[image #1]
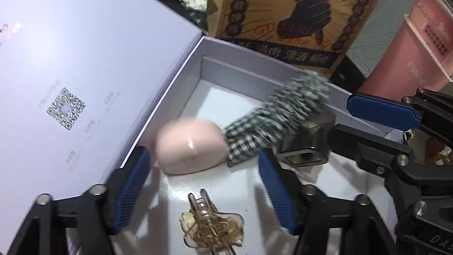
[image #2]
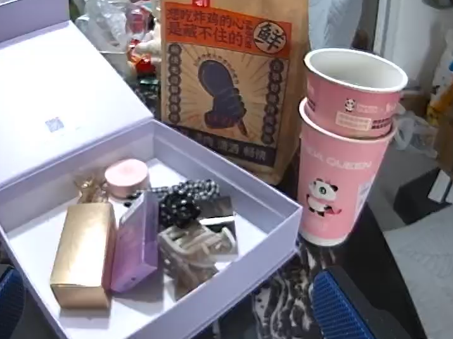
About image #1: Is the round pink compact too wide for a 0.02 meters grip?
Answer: yep
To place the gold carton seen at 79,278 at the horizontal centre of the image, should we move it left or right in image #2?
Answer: right
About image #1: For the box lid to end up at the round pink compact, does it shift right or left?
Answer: right
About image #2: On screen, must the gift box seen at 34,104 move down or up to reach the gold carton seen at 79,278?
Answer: down
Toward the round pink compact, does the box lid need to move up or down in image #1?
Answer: down
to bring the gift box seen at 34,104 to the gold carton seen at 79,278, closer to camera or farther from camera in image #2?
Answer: closer
